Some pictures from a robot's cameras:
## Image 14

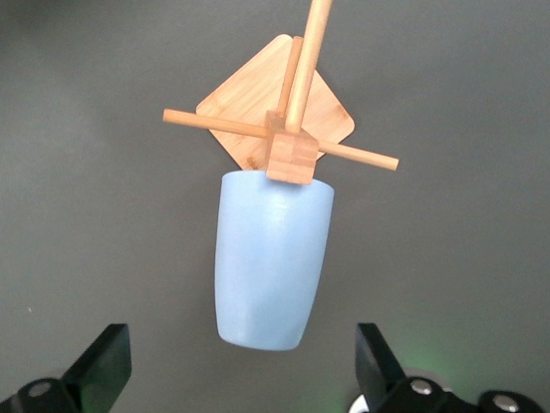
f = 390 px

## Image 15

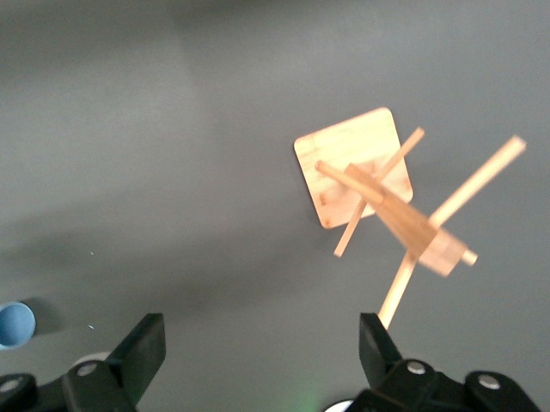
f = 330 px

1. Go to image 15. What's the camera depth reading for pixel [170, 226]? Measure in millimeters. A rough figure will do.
Pixel [170, 226] sits about 587 millimeters away.
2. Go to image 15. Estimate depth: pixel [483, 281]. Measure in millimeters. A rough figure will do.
Pixel [483, 281] sits about 607 millimeters away.
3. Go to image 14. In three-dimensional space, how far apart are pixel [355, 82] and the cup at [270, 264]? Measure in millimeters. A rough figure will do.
It comes to 377 millimeters.
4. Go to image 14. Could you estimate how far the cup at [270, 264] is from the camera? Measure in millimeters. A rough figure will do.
It's roughly 232 millimeters from the lens.
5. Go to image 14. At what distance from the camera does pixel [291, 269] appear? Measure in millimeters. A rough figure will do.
Looks like 234 millimeters.
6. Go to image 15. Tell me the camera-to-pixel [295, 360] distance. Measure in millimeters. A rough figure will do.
657 millimeters, roughly.
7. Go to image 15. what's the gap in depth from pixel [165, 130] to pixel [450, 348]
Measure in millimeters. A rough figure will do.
101 millimeters more distance.
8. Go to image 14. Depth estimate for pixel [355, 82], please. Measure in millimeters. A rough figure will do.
About 528 millimeters.
